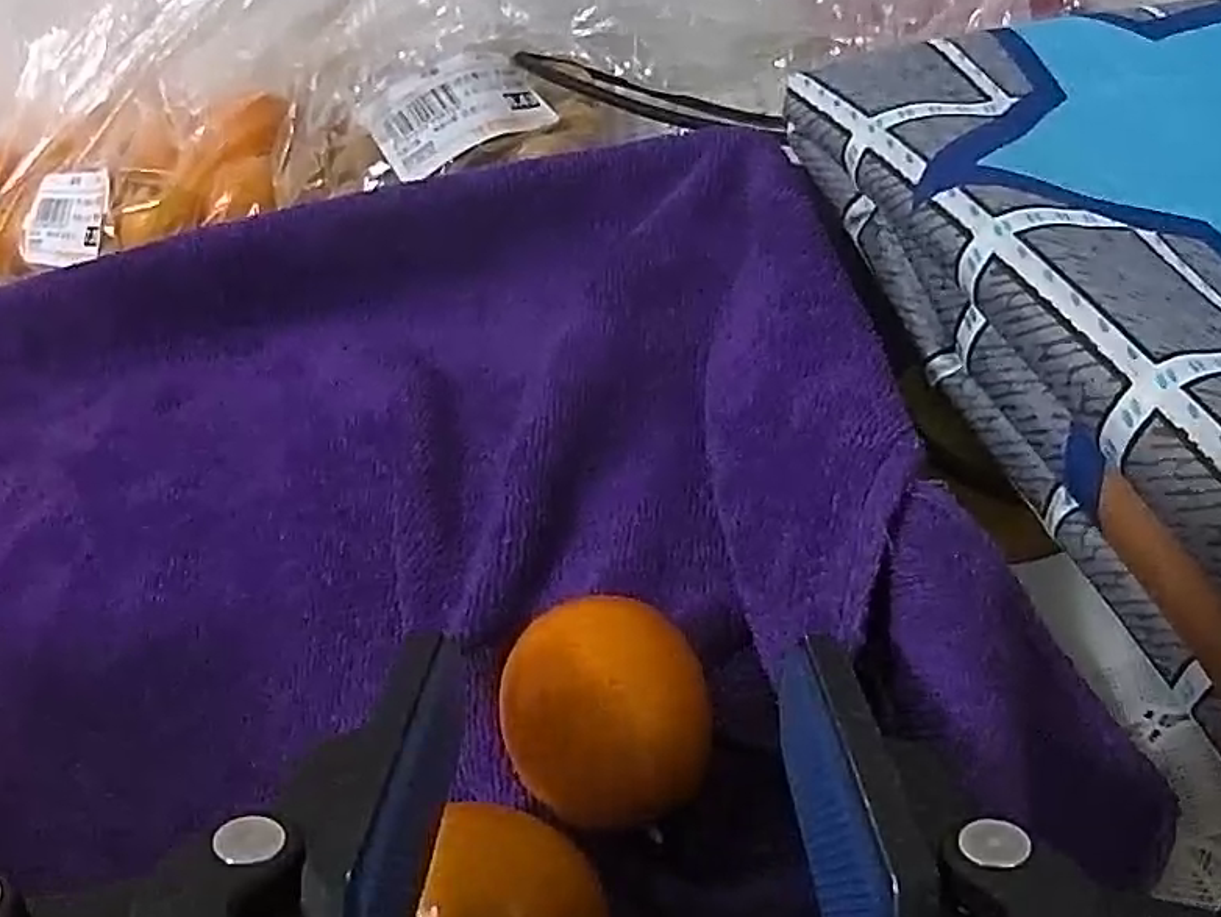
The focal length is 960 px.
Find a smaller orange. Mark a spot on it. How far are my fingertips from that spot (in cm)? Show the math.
Where the fingertips would meet: at (631, 680), depth ≈ 12.9 cm
Smaller orange: at (606, 722), depth ≈ 12.8 cm
Forward = object depth − fingertip depth = 12.8 − 12.9 = -0.1 cm
Right of the fingertips ≈ -0.3 cm
Down from the fingertips ≈ 0.6 cm
Straight-line distance = √(forward² + right² + down²) = √((-0.1)² + (-0.3)² + 0.6²) = 0.7 cm
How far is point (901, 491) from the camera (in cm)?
13.7
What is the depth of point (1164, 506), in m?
0.126
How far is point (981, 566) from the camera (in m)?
0.129
